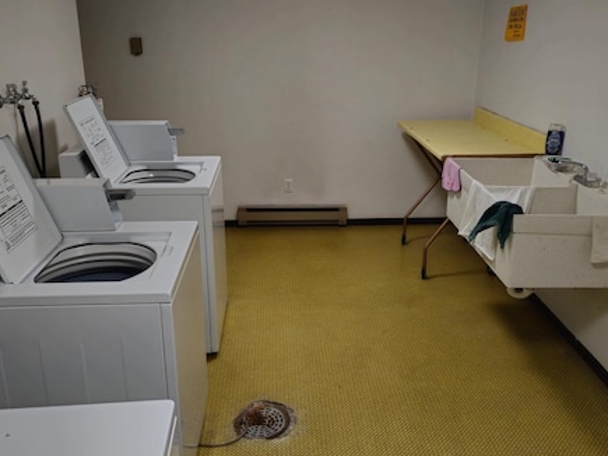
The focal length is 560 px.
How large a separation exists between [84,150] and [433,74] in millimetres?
2696

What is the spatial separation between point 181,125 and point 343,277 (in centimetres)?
174

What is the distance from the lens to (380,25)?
4088 millimetres

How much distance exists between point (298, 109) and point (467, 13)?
1.42 m

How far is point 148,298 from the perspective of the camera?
1510 mm

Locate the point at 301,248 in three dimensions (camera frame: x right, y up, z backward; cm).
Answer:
(-2, -15, -411)

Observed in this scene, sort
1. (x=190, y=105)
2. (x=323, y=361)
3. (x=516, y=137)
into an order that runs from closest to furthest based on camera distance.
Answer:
(x=323, y=361), (x=516, y=137), (x=190, y=105)

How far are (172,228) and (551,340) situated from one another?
6.86 ft

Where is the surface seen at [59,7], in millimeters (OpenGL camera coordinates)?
(-1253, 1128, -2832)

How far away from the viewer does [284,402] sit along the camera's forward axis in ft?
8.07

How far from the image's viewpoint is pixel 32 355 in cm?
154

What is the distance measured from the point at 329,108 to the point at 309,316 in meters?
1.80

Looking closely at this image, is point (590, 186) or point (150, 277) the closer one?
point (150, 277)

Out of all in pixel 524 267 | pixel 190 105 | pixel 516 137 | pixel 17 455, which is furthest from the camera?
pixel 190 105

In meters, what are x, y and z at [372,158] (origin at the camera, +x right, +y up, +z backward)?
(0.54, 0.55, -4.42)

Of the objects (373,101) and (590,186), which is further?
(373,101)

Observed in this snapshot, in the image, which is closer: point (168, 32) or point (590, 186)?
point (590, 186)

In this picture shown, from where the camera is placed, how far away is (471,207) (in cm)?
271

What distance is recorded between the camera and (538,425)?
2.34 metres

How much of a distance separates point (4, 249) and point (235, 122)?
285 centimetres

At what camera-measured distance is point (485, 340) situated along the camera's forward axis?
295cm

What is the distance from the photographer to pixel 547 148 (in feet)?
9.93

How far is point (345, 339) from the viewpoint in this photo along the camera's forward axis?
2.95 m
